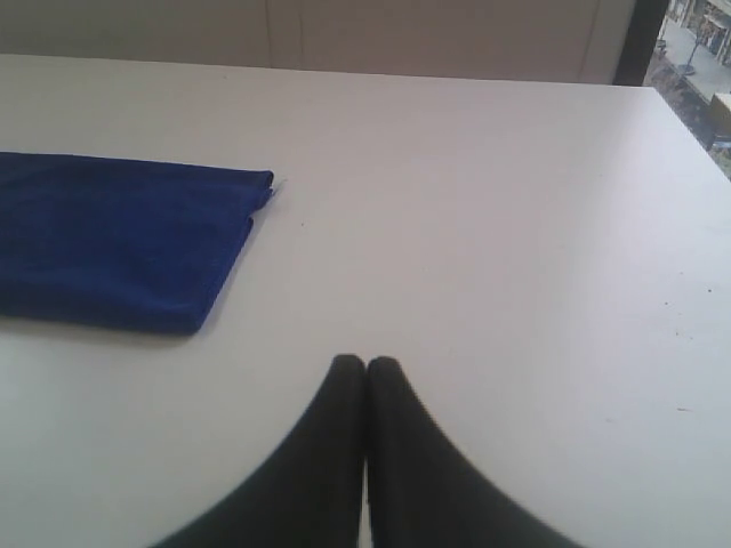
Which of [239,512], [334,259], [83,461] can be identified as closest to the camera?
[239,512]

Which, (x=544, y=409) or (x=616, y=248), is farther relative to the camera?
(x=616, y=248)

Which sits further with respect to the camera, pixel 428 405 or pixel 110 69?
pixel 110 69

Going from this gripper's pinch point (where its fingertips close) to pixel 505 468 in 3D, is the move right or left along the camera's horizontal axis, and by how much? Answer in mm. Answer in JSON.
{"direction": "right", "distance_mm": 68}

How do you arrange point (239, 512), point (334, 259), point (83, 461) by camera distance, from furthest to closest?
point (334, 259), point (83, 461), point (239, 512)

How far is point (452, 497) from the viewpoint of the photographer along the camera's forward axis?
6.9 centimetres

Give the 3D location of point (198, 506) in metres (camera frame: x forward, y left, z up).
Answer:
(0.256, 0.074, -0.116)

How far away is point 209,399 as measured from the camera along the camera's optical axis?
30.4 centimetres

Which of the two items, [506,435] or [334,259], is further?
[334,259]

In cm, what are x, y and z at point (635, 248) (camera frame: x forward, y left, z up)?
(41.1, -19.7, 0.0)

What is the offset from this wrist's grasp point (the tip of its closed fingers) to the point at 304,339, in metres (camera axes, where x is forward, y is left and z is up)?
(0.218, 0.035, -0.023)

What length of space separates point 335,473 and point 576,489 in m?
0.227

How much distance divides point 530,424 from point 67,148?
0.478 metres

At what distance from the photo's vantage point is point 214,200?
45.4 centimetres

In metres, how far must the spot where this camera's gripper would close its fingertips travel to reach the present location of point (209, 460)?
0.185

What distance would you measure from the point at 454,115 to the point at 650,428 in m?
0.391

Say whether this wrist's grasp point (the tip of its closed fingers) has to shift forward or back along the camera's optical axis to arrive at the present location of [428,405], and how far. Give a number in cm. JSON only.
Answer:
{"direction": "forward", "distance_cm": 17.8}

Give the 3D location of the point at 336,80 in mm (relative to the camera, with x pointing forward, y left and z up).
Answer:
(681, 33, 203)

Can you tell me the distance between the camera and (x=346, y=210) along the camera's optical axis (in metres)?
0.452

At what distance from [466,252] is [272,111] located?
30.5 centimetres

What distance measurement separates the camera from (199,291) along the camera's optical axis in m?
0.364

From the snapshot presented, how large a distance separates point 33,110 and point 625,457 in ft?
2.083

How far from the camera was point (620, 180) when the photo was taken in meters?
0.487

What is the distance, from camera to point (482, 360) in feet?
1.062

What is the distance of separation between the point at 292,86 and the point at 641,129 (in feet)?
1.254

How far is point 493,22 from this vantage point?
0.856m

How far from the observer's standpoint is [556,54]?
2.879 feet
